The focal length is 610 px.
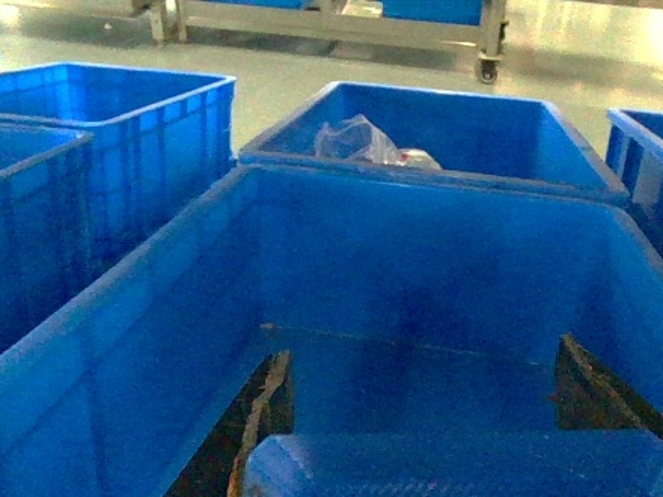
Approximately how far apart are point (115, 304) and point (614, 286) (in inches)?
13.17

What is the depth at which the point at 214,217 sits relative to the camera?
1.446 ft

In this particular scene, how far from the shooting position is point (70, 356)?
283mm

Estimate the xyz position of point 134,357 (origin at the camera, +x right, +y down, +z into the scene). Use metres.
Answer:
(-0.109, 0.061, 0.343)

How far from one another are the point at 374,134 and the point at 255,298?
292mm

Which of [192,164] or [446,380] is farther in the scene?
[192,164]

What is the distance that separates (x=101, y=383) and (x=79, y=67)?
2.805 ft

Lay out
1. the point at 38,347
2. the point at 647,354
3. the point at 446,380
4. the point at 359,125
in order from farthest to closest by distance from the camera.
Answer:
the point at 359,125, the point at 446,380, the point at 647,354, the point at 38,347

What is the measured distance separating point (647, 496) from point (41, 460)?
27.1 cm

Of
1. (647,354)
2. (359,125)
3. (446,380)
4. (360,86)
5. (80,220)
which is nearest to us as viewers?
(647,354)

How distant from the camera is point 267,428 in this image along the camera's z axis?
70mm

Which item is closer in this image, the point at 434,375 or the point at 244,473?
the point at 244,473

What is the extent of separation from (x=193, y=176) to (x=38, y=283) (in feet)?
1.211

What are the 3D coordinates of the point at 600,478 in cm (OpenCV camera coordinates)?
(3.1, 2.7, 6.8)

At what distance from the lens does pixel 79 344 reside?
29.0cm

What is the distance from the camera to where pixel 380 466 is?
0.212ft

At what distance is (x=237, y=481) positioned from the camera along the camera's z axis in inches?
2.57

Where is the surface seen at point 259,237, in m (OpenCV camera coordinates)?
(-0.063, -0.010, 0.542)

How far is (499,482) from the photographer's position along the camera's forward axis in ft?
0.204

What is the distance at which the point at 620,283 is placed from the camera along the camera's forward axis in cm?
41.6

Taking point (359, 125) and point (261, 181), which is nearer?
point (261, 181)

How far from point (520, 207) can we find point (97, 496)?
364 mm

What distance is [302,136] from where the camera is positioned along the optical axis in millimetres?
717
